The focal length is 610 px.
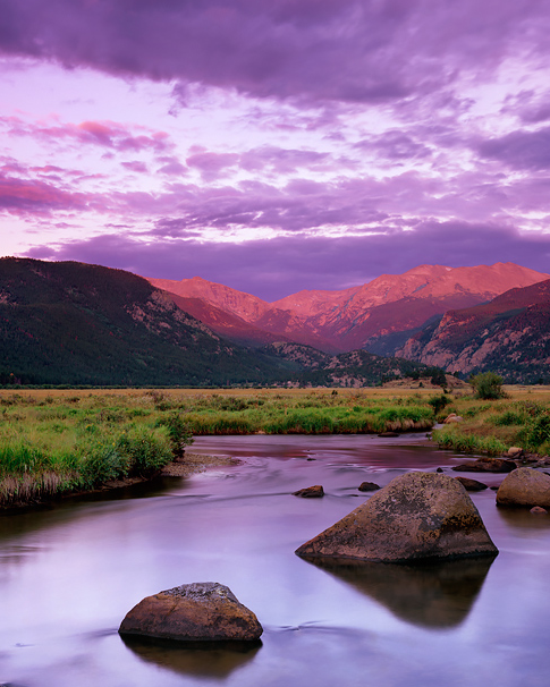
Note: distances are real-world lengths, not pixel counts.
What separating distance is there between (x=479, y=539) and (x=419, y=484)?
1865 millimetres

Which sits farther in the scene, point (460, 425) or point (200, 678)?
point (460, 425)

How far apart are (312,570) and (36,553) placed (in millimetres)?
6869

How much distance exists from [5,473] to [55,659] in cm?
1226

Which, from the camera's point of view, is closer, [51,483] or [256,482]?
[51,483]

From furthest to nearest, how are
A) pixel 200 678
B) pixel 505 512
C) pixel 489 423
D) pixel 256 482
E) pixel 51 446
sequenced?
1. pixel 489 423
2. pixel 256 482
3. pixel 51 446
4. pixel 505 512
5. pixel 200 678

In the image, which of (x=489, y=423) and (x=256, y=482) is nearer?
(x=256, y=482)

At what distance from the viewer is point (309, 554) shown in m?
14.8

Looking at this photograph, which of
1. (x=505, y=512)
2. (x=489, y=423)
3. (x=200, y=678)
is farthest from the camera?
(x=489, y=423)

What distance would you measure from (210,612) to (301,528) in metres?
9.55

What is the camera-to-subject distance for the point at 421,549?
13563 mm

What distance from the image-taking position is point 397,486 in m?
14.5

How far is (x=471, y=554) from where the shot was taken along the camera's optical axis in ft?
47.0

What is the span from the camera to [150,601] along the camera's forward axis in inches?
396

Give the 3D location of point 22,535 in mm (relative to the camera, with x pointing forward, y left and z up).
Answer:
(16878, 6859, -5219)

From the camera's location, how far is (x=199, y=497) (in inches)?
942

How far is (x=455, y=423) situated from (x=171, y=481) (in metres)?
28.8

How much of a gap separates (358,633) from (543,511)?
1174 centimetres

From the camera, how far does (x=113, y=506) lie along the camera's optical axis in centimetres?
2162

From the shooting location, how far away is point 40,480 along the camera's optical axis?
21.0 metres

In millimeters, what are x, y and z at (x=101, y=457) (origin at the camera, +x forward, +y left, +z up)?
(24377, 6827, -4494)

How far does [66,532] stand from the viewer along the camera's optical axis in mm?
17640

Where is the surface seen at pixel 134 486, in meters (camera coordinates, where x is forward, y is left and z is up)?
(25.74, 5.84, -5.96)
